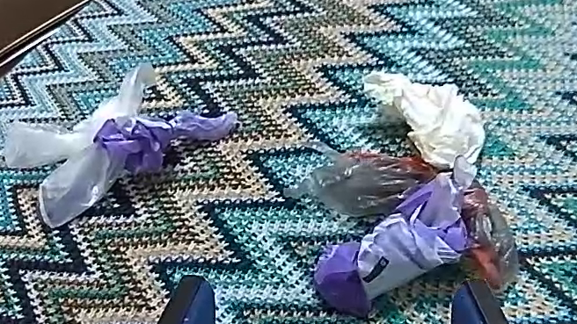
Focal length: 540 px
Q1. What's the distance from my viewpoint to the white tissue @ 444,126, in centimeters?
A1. 28.7

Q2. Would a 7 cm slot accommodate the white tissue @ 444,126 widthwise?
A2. Yes.

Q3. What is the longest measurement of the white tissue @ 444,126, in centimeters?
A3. 6.6

